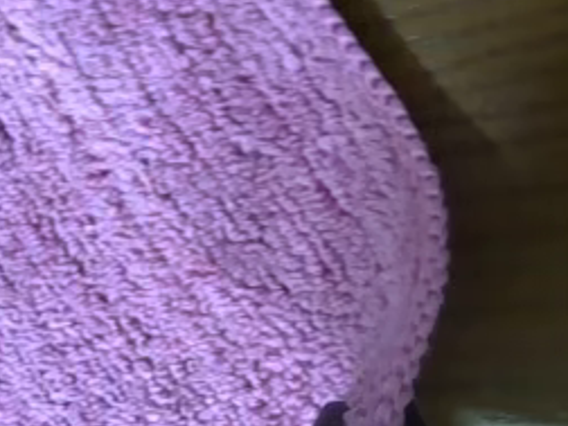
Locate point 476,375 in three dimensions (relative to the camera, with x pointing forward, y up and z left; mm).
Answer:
(99, -22, -27)

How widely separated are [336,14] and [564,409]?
0.060m

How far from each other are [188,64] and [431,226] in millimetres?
40

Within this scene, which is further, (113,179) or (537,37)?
(113,179)

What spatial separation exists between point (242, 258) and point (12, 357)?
0.158 ft

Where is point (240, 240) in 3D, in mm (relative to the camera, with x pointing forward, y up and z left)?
(104, -4, 6)

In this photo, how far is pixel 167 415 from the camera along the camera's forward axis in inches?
4.55

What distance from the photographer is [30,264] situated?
0.396ft

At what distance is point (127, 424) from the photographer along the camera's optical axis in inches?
4.71

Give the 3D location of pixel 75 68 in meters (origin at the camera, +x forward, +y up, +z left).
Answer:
(0.109, 0.021, 0.030)

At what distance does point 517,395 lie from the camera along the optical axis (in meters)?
0.097

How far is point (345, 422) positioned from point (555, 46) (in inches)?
2.03

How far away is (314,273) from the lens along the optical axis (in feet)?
0.329

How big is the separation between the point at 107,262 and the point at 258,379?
29mm

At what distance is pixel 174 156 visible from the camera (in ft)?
0.345

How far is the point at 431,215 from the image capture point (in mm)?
94

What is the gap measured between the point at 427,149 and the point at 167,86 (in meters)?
0.037

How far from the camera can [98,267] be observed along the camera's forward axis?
11.5 cm

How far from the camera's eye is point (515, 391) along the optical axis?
97 millimetres
